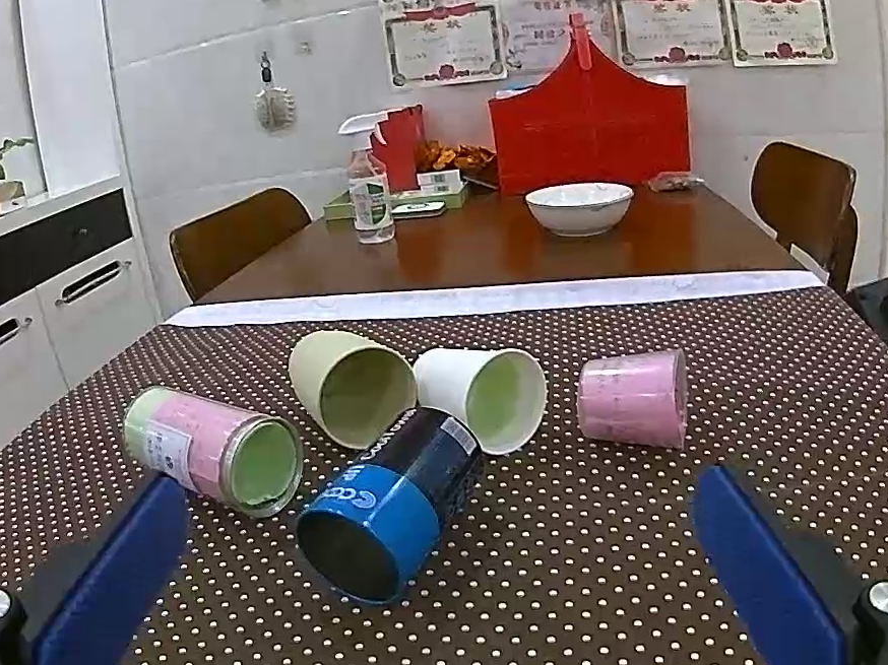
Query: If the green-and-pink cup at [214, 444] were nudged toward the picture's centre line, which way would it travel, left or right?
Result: right
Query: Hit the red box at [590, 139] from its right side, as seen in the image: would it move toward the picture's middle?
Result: yes
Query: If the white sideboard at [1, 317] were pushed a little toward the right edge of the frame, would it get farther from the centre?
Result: no
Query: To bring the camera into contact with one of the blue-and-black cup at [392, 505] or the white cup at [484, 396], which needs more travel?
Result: the white cup
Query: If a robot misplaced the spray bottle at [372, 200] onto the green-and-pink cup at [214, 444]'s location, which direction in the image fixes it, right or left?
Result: right
